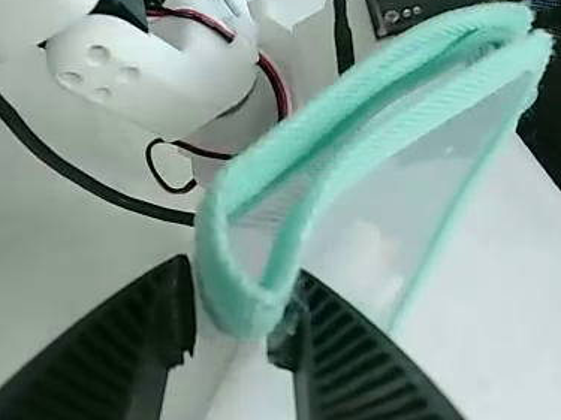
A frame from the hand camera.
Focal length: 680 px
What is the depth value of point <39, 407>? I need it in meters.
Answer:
Approximately 0.094 m.
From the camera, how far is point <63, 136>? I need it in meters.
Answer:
0.329 m or so.
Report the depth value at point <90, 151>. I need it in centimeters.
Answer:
Somewhere near 33.3 cm.
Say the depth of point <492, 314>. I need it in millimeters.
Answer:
Estimated at 451 mm.
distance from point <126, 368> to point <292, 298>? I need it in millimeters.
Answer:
It's about 35 mm.
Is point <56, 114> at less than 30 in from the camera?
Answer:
Yes.
